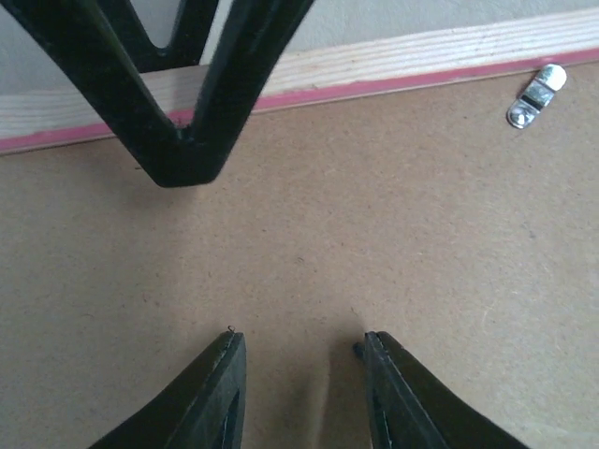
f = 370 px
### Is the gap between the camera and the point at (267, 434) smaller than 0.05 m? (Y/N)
N.

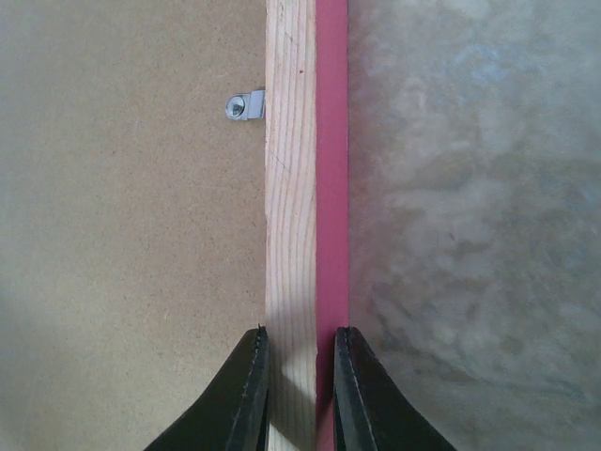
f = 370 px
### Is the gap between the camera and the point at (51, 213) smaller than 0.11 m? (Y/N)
N.

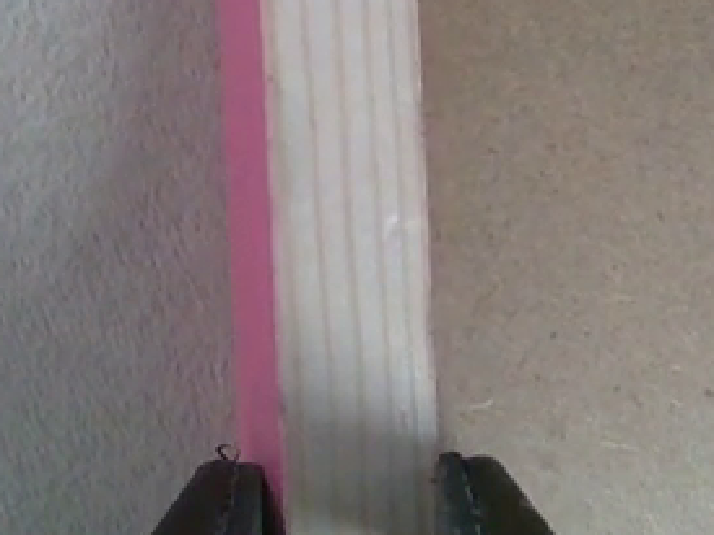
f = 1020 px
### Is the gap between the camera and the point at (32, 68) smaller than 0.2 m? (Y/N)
Y.

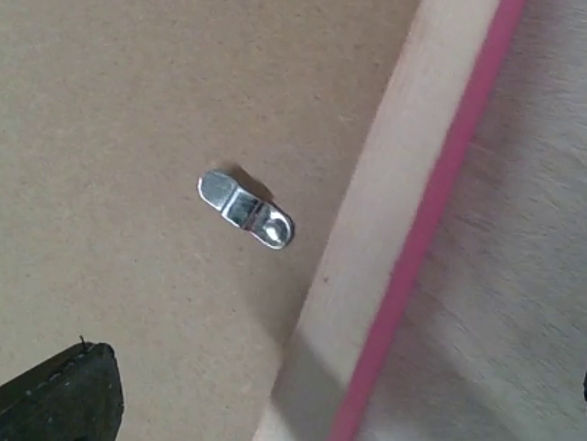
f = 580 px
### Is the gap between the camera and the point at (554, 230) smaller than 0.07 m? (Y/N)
N.

